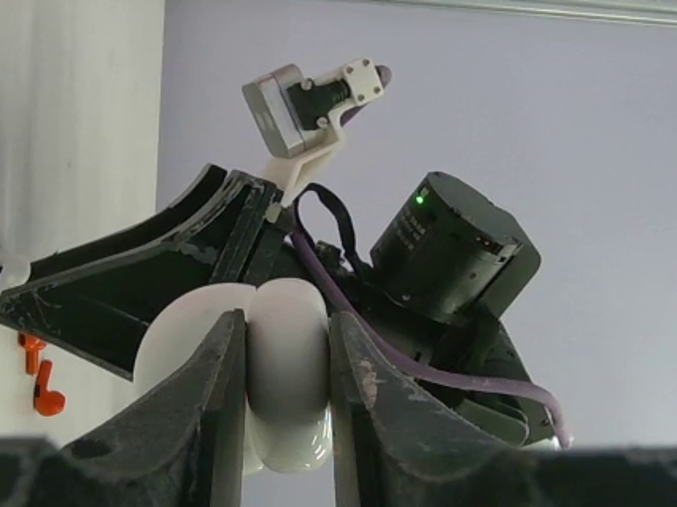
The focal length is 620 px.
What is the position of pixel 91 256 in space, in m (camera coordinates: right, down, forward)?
(-0.125, 0.002, 0.307)

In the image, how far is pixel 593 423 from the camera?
95.4cm

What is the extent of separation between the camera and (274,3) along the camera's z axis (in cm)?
86.0

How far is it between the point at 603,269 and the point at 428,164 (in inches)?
12.16

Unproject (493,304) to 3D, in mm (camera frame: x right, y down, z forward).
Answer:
(78, 26, 321)

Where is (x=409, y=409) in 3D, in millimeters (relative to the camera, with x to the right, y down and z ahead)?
(10, 22, 90)

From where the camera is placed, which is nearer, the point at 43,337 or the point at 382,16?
the point at 43,337

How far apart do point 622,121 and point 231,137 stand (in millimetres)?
581

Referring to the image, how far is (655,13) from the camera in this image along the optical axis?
36.69 inches

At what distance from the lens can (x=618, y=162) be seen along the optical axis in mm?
947

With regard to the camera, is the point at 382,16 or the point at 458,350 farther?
the point at 382,16

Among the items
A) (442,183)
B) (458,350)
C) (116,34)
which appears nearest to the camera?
(442,183)

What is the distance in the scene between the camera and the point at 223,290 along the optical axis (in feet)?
0.53

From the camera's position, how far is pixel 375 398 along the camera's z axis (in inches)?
3.69

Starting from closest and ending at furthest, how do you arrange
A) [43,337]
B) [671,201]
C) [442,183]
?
[43,337], [442,183], [671,201]

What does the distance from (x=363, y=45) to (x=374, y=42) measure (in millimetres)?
17

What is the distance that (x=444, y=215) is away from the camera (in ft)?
0.95

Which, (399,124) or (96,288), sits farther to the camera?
(399,124)

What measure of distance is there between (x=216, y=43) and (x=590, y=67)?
550mm

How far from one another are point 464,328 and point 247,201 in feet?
0.45

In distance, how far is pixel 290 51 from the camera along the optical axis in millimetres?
865

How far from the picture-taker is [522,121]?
36.31 inches

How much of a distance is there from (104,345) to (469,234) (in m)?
0.17
